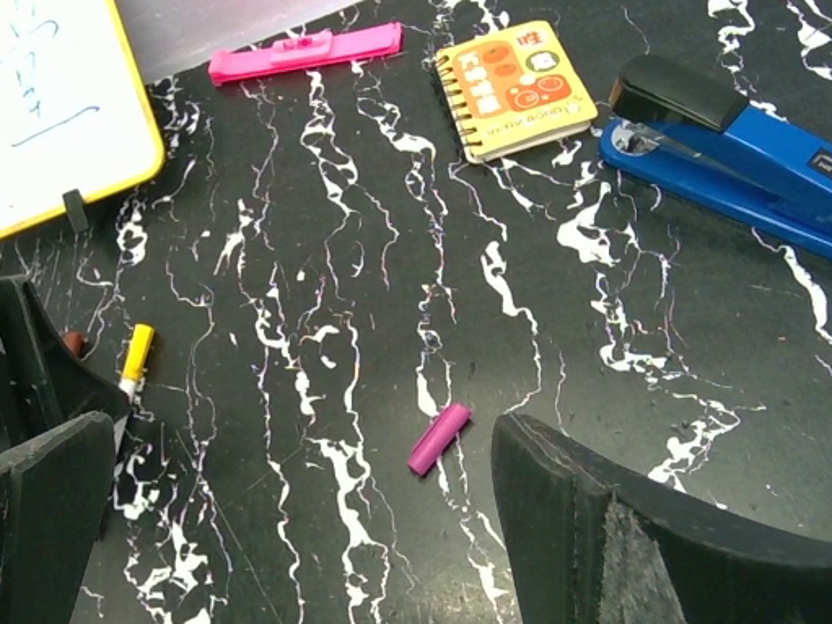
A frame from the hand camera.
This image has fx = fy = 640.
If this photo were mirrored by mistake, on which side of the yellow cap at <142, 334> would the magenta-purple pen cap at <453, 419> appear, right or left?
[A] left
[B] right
A
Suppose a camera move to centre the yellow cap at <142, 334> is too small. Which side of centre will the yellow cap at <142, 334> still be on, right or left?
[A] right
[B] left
B
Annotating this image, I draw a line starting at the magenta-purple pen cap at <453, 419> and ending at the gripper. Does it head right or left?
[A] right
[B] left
B
